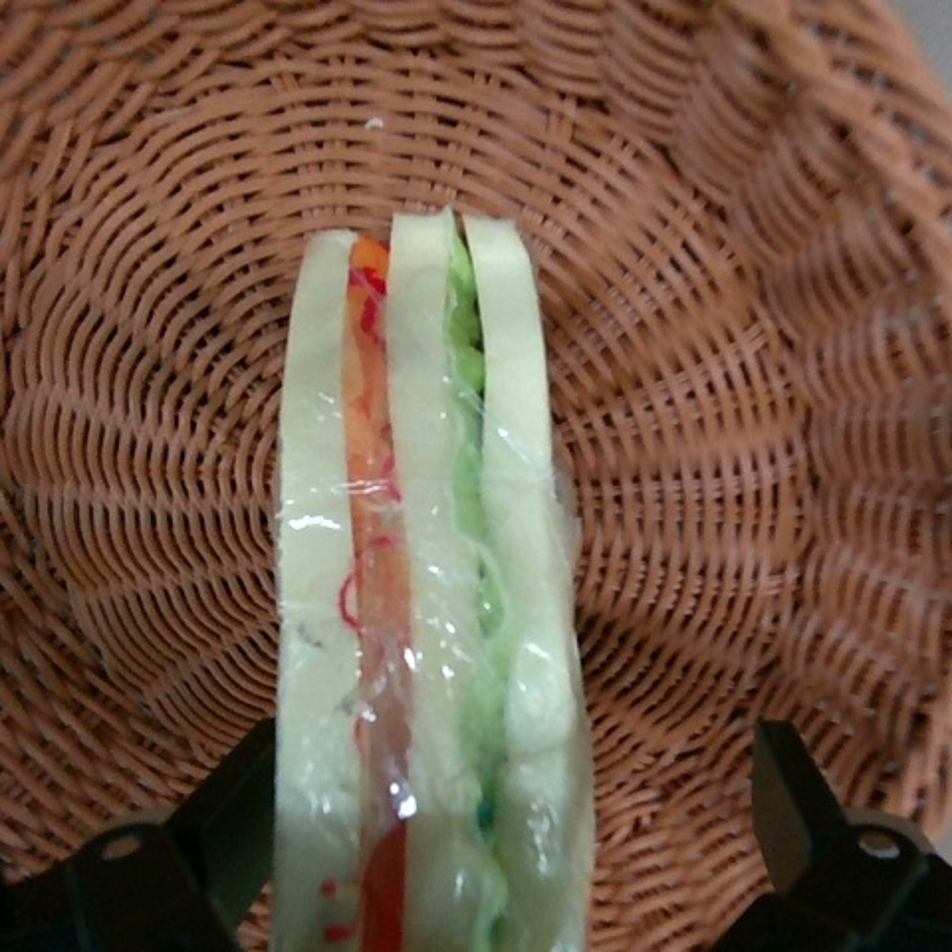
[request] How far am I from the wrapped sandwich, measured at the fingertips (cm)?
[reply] 5.3cm away.
